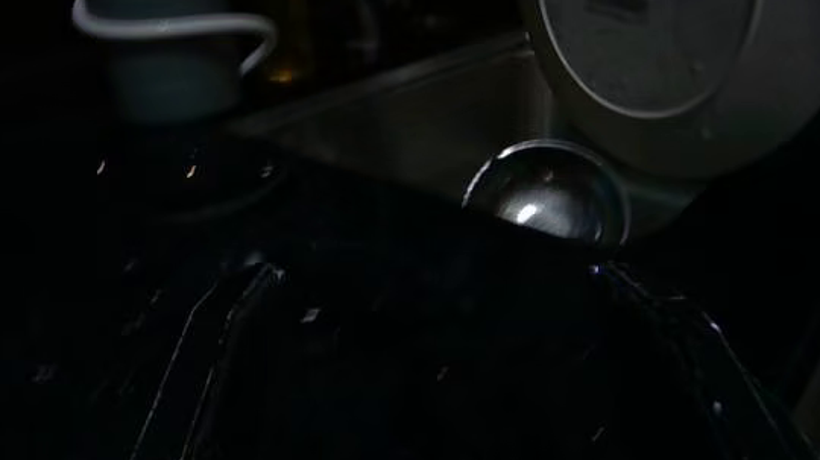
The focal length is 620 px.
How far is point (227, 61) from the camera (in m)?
0.53
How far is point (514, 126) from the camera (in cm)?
80.7
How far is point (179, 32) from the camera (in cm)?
47.7
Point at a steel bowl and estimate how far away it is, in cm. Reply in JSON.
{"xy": [550, 193], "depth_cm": 66.3}
